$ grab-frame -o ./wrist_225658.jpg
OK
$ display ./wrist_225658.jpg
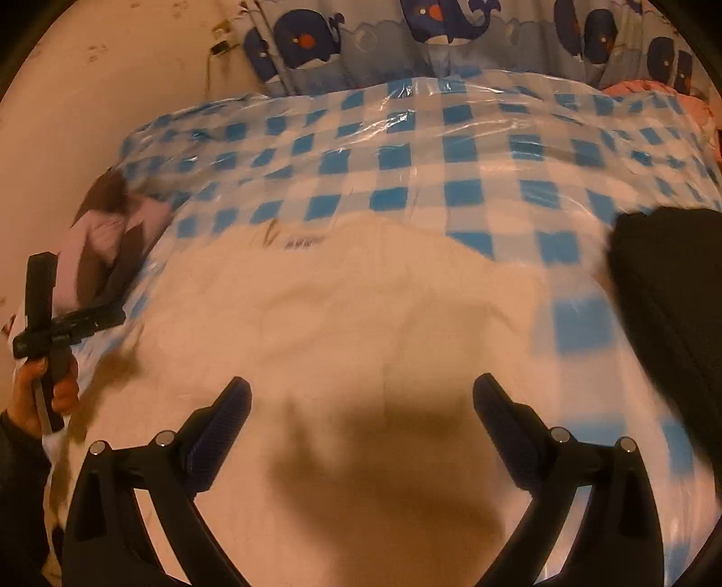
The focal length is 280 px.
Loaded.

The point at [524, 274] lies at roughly 25 cm from the camera.
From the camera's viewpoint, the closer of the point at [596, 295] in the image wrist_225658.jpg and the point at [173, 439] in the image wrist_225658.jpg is the point at [173, 439] in the image wrist_225658.jpg.
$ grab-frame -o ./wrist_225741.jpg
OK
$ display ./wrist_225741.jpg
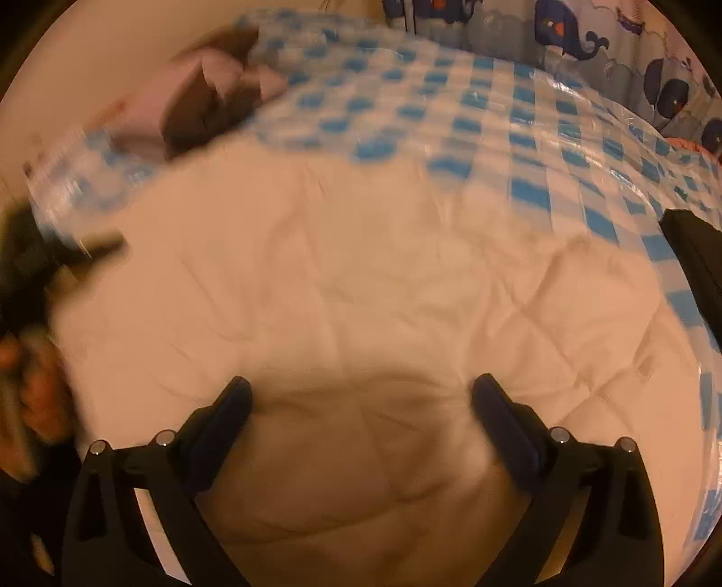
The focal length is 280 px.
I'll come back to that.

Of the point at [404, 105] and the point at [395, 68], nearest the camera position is the point at [404, 105].
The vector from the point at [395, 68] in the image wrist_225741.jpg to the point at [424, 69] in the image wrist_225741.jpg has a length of 8 cm.
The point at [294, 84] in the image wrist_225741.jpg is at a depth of 51 cm.
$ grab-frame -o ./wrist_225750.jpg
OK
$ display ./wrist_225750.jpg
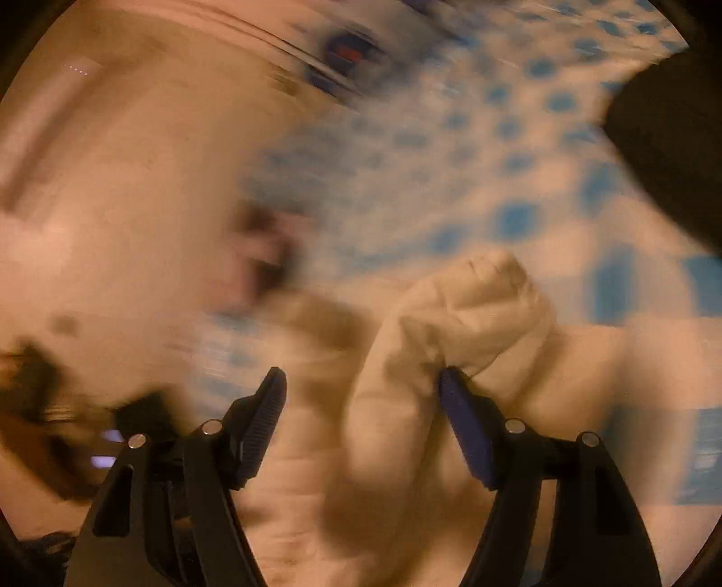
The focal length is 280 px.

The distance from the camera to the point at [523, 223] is 27 cm.
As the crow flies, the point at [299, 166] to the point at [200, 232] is 57 cm.
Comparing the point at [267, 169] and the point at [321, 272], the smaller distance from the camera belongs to the point at [321, 272].
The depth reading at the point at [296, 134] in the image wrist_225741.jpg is 41 cm.
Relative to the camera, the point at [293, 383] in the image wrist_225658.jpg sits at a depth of 24 cm.
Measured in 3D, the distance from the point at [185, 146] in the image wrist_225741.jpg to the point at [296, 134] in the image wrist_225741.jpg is 23 cm.
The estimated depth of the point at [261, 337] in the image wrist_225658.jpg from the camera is 29 cm.
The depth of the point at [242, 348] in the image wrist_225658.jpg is 28 cm.
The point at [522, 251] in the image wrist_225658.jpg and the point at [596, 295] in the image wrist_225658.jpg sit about 10 cm from each other.
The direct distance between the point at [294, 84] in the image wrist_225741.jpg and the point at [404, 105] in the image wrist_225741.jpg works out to 29 cm.
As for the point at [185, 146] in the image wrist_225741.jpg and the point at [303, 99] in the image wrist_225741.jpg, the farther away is the point at [303, 99] in the image wrist_225741.jpg.
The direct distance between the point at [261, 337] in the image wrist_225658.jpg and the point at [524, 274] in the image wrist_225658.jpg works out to 29 cm.
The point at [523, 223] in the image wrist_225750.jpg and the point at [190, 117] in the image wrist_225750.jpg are 152 cm apart.
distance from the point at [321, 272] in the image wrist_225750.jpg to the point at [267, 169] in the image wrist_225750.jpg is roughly 60 cm
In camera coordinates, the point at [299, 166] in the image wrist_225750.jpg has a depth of 85 cm.
